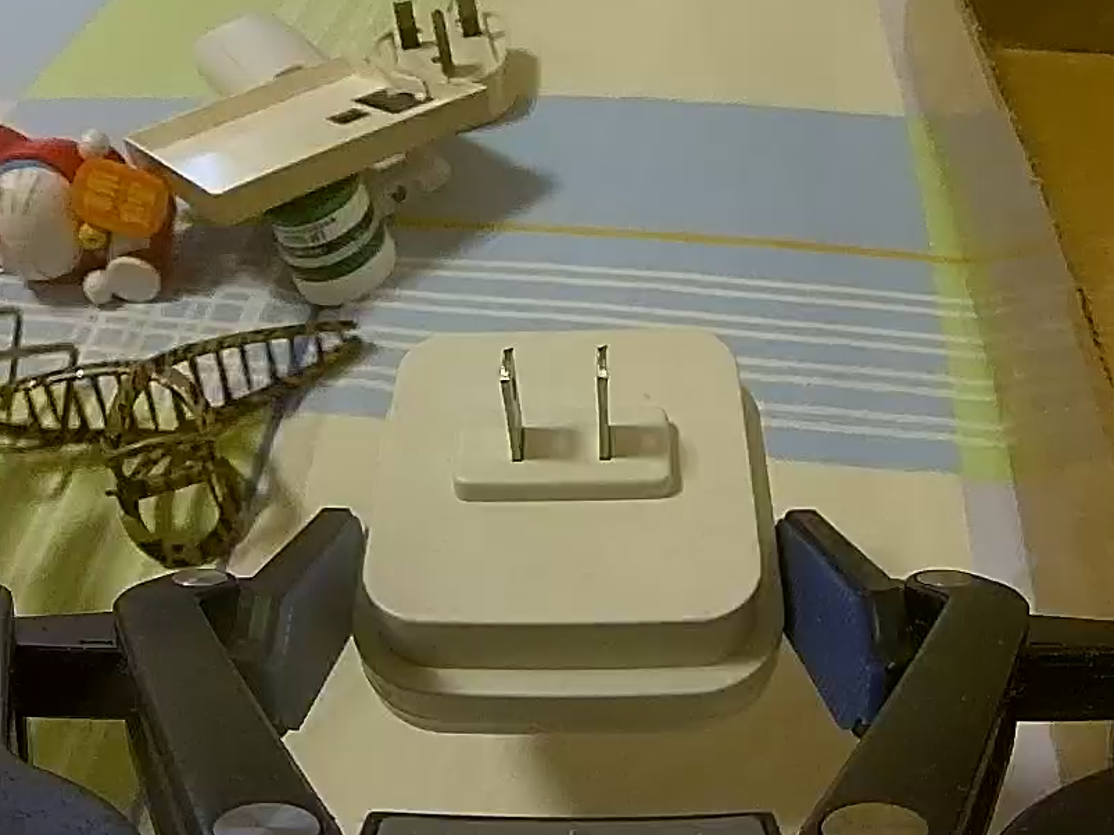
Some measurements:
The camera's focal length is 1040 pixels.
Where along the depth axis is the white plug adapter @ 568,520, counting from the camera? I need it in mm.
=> 127 millimetres
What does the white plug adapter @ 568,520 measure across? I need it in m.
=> 0.051 metres
